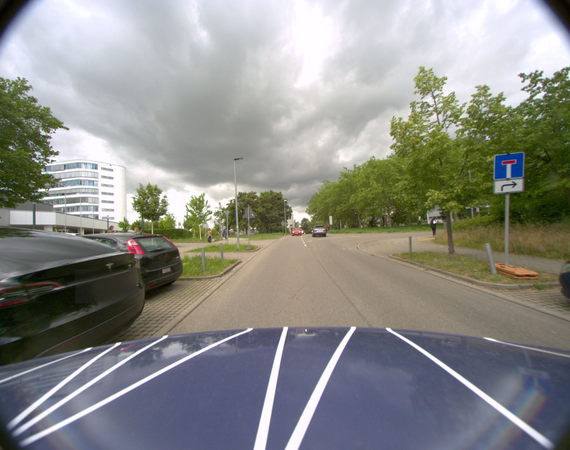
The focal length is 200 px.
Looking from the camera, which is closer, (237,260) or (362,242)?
(237,260)

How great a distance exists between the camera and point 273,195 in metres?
47.7

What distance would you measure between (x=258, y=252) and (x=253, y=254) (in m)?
0.77

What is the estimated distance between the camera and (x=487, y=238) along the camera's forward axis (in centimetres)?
919

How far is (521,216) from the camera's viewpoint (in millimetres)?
9411

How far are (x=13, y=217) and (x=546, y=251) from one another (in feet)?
197

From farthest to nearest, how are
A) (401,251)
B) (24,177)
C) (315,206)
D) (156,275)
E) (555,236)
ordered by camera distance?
(315,206) → (24,177) → (401,251) → (555,236) → (156,275)

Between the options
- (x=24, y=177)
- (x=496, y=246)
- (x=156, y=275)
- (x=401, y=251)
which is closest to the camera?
(x=156, y=275)

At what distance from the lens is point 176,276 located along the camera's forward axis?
4.90 metres

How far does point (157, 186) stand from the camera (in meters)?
16.7

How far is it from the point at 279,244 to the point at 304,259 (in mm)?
8486

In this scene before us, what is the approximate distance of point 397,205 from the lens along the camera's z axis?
298 inches

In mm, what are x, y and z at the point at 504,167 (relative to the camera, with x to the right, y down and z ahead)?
(5247, -1440, 4802)

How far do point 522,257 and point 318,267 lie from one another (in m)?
7.15

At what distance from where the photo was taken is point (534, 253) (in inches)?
270

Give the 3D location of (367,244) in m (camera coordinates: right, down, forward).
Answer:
(6.47, 1.35, 15.93)

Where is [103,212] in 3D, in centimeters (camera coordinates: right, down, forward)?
(-7152, -580, 7831)

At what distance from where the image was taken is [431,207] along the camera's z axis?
575 centimetres

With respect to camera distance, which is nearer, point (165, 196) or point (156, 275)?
point (156, 275)

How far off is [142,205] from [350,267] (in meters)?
16.1

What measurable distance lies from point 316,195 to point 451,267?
49569 mm

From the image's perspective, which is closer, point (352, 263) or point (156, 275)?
point (156, 275)

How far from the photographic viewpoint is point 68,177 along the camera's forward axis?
75900 millimetres
